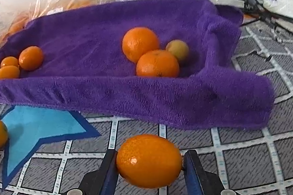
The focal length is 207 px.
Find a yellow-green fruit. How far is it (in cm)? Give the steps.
Location: (179, 50)
Edges: (170, 41), (187, 57)
Apparent span = √((187 − 170)² + (57 − 41)²) = 23 px
Actual span ≈ 2.5 cm
Distance from the camera = focal length × actual span ÷ apparent span = 207 × 2.5 ÷ 23 = 22.5 cm
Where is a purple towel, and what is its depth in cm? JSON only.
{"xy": [86, 56], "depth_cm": 26.7}
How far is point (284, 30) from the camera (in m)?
0.26
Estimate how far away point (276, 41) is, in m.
0.24
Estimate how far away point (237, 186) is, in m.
0.13
